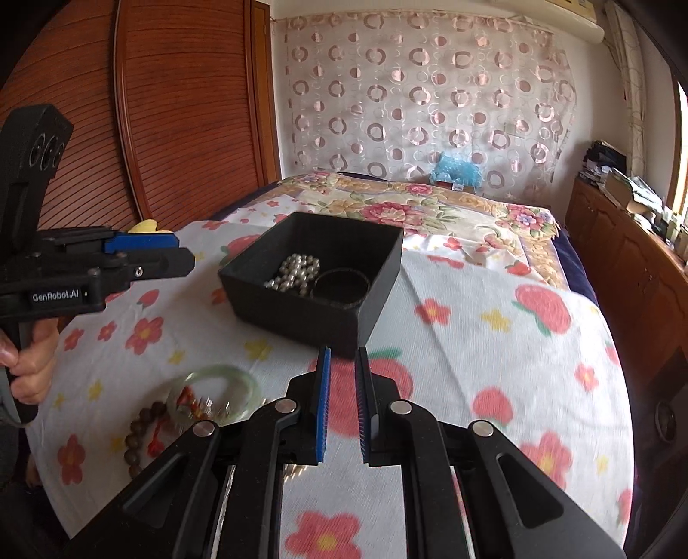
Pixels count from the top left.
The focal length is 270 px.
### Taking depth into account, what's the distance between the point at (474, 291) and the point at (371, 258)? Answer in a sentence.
A string stretched from the point at (474, 291) to the point at (371, 258) would measure 0.118 meters.

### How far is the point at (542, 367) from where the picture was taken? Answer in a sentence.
In this image, the depth of the point at (542, 367) is roughly 0.179 meters.

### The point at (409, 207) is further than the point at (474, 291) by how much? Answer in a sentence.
From the camera, the point at (409, 207) is more distant than the point at (474, 291) by 0.868 meters.

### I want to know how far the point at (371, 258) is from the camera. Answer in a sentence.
The point at (371, 258) appears at a camera distance of 0.275 meters.

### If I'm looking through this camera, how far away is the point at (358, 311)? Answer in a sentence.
In camera coordinates, the point at (358, 311) has a depth of 0.167 meters.

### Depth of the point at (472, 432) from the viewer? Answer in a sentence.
In camera coordinates, the point at (472, 432) has a depth of 0.064 meters.

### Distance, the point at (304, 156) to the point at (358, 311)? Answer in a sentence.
The Euclidean distance from the point at (304, 156) to the point at (358, 311) measures 2.301 meters.

